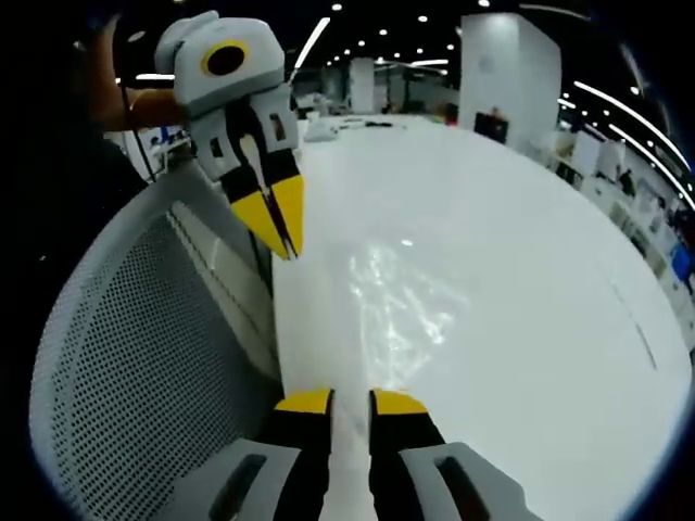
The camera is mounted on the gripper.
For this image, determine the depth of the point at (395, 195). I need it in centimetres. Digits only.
38.9
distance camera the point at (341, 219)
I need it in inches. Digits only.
13.3
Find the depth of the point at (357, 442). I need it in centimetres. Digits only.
14.0
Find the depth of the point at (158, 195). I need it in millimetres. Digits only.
156
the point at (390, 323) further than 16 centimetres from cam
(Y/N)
Y
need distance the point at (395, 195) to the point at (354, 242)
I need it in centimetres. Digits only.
15.7
